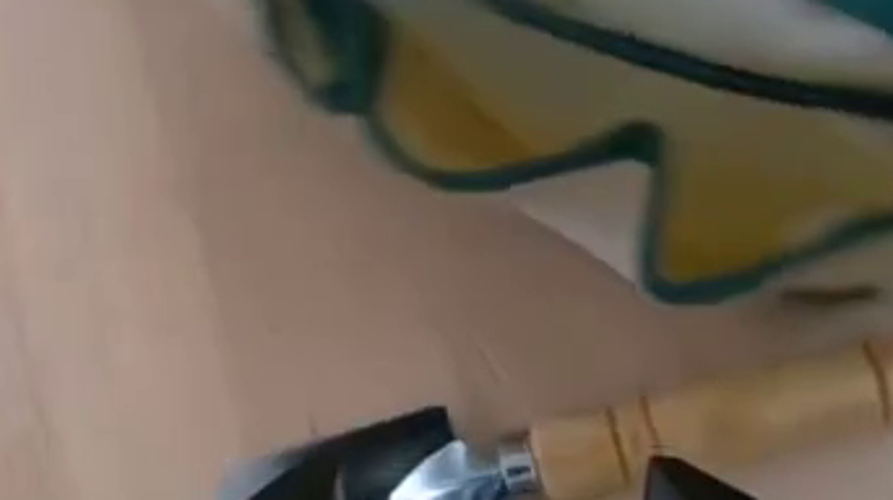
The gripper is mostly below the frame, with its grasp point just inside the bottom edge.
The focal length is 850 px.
What's the horizontal offset of the pale wooden tool handle at column 753, row 415 from the tool tip in this view (millimeters)? Number only. Use signs: + is right.
Answer:
+58
how far do I still have to push forward to be even with the pale wooden tool handle at column 753, row 415
(Unit: millimeters) Number only.
Answer:
64
